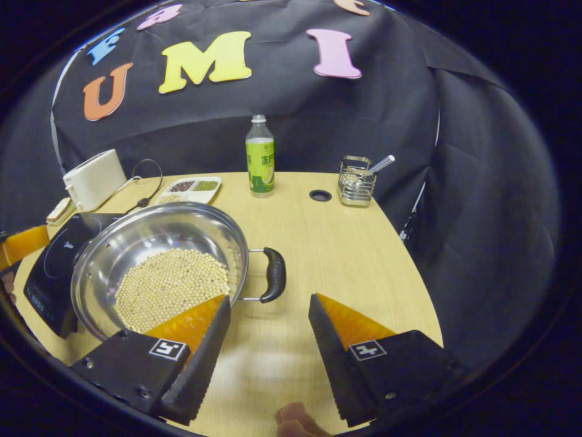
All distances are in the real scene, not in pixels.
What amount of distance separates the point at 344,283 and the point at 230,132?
0.63m

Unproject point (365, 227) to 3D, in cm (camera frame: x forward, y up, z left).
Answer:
(37.9, -1.9, -15.4)

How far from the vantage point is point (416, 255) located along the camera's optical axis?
2.503ft

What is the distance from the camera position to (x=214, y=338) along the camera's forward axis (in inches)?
3.38

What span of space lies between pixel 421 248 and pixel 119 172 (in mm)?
1274

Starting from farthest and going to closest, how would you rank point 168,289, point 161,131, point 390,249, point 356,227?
point 161,131
point 356,227
point 390,249
point 168,289

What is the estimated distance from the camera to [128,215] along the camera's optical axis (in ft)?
0.79

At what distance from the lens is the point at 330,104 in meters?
0.56

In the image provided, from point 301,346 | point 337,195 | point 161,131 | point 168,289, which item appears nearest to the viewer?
point 301,346

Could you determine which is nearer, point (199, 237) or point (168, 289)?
point (168, 289)

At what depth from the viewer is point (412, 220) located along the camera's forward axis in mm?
812

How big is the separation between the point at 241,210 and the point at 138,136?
0.62m

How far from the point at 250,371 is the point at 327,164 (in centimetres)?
71.5

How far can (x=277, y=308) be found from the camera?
22.8 centimetres

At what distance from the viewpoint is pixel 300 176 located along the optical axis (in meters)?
0.58

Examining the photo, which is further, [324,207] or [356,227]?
[324,207]

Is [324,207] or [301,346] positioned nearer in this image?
[301,346]

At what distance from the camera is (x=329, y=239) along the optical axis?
34.6 centimetres

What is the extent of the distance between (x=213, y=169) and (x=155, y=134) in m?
0.30

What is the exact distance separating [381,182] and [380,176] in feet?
0.10

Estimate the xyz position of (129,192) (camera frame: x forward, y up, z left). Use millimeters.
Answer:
(471, 104, 522)

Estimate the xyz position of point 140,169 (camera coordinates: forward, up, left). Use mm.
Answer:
(618, 242, 620)

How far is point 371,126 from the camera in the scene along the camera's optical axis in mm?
596
